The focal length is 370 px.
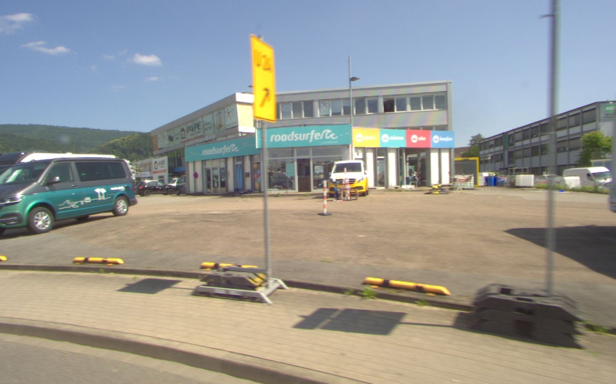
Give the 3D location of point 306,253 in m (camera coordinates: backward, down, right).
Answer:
(-6.23, 1.01, -0.04)

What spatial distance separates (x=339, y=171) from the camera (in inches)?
769

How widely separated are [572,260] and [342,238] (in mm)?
3748

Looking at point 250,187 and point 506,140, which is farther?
point 506,140

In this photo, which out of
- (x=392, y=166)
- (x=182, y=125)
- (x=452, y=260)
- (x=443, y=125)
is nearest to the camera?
(x=452, y=260)

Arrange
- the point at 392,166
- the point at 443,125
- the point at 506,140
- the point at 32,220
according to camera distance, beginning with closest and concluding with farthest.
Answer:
the point at 32,220 < the point at 392,166 < the point at 443,125 < the point at 506,140

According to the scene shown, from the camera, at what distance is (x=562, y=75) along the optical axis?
2975 millimetres

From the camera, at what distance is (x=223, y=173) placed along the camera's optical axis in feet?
99.2

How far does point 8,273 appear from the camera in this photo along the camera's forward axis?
19.7ft

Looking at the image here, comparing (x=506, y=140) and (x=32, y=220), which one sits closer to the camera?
(x=32, y=220)

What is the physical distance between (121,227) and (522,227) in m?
9.59

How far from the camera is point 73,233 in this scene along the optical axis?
8938mm

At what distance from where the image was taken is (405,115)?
135 feet

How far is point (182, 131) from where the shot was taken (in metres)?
55.2

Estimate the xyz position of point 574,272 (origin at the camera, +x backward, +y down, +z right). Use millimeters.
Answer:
(-5061, 1035, 3555)

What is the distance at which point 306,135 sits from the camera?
24.9 metres

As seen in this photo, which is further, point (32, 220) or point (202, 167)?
point (202, 167)

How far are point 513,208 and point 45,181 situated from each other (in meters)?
14.0

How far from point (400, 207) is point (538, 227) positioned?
4396mm

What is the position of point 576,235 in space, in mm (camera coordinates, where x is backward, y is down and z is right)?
(-7336, 816, 5178)

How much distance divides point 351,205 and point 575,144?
58362 mm

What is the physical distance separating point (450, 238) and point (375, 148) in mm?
20690

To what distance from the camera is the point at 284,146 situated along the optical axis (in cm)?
2506
